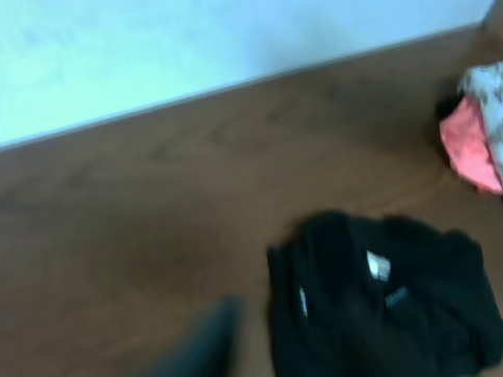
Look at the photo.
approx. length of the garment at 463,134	14.8 cm
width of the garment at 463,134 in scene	6.5 cm
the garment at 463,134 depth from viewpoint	55.8 cm
